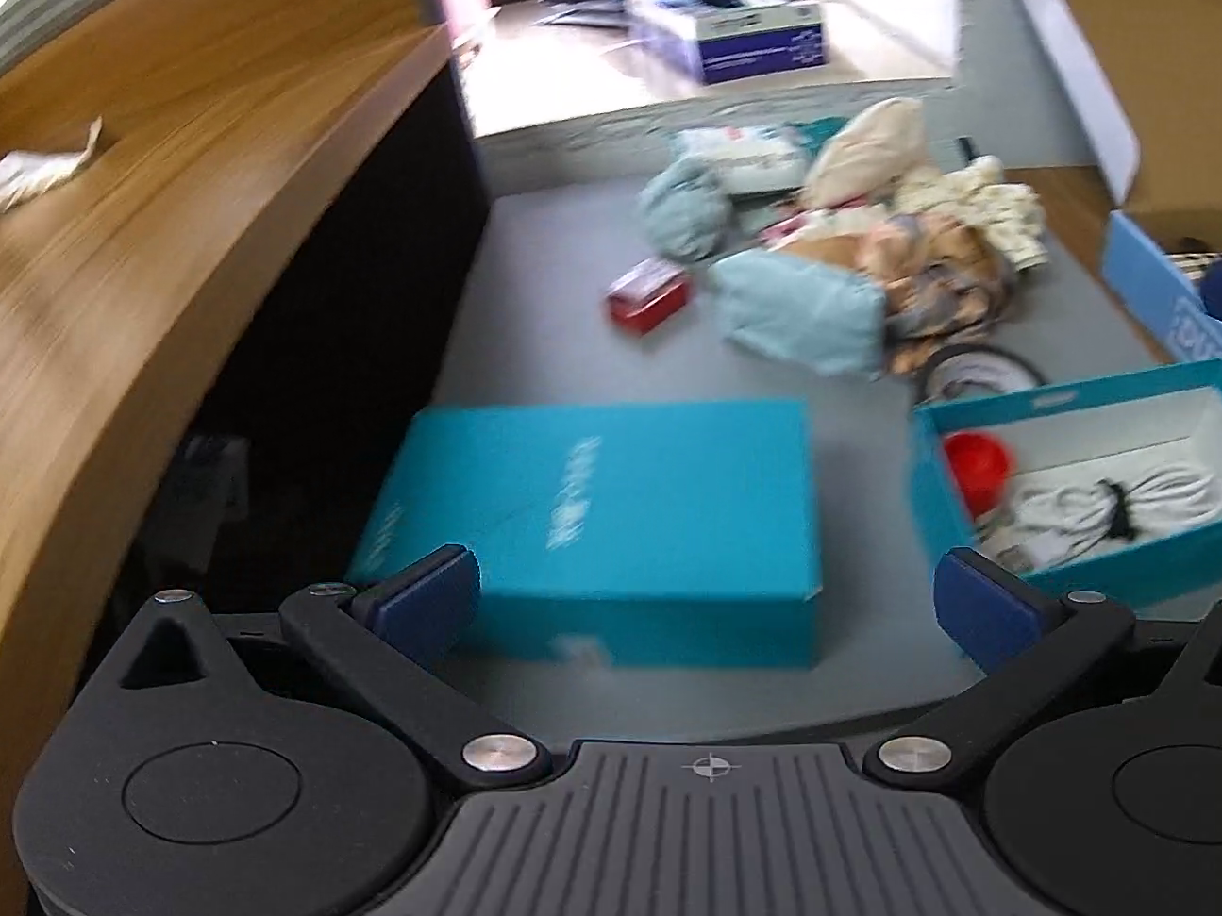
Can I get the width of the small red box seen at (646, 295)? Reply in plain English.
Looks like 1.9 inches.
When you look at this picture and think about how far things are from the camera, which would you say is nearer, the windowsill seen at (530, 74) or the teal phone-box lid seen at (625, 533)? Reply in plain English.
the teal phone-box lid
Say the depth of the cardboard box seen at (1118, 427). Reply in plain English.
Estimated at 11.0 inches.
